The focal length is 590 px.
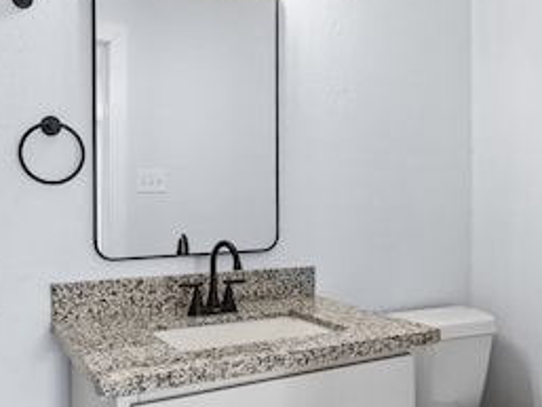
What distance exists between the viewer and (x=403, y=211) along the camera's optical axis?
2.24 m

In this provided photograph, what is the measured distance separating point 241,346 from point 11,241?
68 cm

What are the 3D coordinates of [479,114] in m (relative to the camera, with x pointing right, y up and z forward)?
(0.84, 0.35, 2.42)

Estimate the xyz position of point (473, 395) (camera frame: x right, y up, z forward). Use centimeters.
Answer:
(72, -69, 212)

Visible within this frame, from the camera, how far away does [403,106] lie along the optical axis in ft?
7.38

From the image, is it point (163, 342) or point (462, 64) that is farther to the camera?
point (462, 64)

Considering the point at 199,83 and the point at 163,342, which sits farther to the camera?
the point at 199,83

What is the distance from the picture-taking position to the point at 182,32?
1.79 meters

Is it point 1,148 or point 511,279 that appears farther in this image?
point 511,279

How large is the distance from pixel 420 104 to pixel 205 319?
1.21 m

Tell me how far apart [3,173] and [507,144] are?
5.88ft

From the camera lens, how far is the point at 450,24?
7.82 ft

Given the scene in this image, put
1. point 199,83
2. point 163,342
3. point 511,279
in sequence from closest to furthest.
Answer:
point 163,342, point 199,83, point 511,279

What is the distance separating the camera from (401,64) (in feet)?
7.37

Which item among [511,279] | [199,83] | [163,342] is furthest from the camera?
[511,279]

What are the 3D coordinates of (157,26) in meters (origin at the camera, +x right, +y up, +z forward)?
(-0.34, 0.52, 1.74)

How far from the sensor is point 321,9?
205 cm

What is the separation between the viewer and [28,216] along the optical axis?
1554 mm

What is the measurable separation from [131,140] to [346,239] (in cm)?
85

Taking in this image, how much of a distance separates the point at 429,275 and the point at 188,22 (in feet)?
4.25

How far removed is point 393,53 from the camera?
7.30 feet

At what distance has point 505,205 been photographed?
2.31m

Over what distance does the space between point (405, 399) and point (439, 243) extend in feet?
3.07
